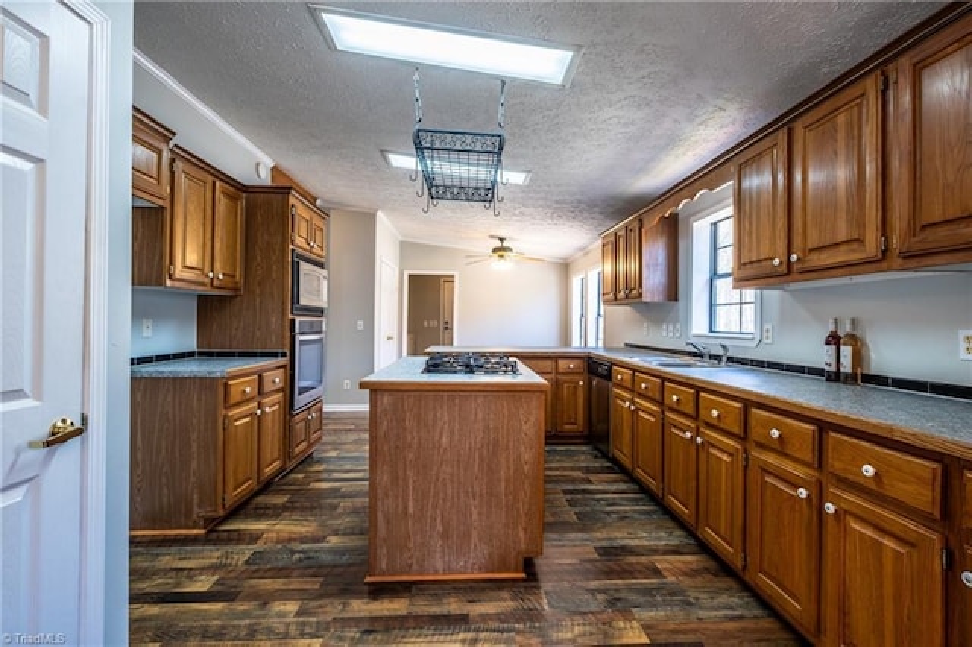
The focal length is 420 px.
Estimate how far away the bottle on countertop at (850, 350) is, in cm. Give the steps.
Edge pixels: (850, 318), (850, 382)
Real size ≈ 30.4 cm
Size in pixels = 382 − 318 = 64 px
Depth = focal length × real size ÷ size in pixels = 420 × 30.4 ÷ 64 = 199.5 cm
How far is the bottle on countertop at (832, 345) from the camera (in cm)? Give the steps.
Edge pixels: (833, 318), (830, 381)
Real size ≈ 30.8 cm
Size in pixels = √((833 − 830)² + (381 − 318)²) = 63 px
Depth = focal length × real size ÷ size in pixels = 420 × 30.8 ÷ 63 = 205.3 cm
